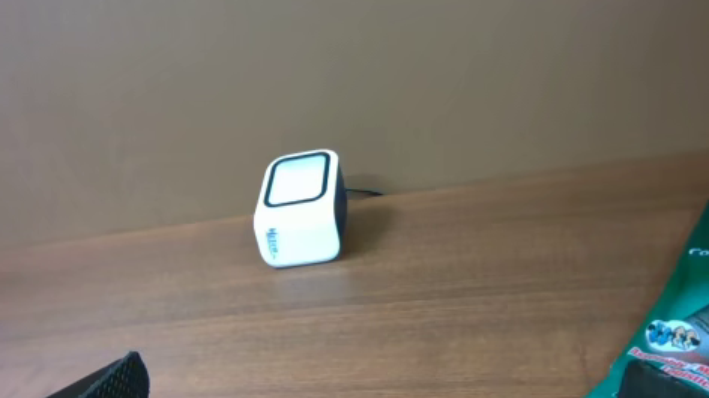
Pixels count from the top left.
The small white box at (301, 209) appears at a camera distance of 0.51 metres.
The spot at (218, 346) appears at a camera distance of 0.43 metres.
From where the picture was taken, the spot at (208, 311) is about 0.49 metres away.
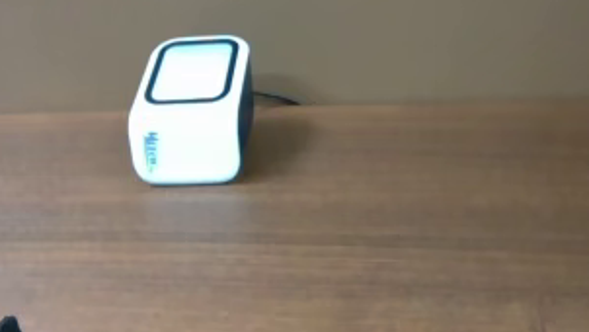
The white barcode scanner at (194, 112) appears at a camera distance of 0.50 metres.
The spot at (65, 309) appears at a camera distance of 0.40 metres.
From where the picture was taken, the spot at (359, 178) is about 0.50 metres away.
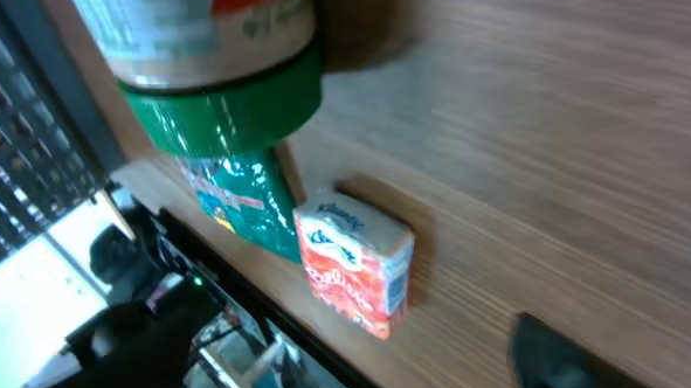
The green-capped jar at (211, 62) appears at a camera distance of 0.10 metres.
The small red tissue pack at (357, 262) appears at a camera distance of 0.17 metres.
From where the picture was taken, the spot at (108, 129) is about 0.48 metres away.
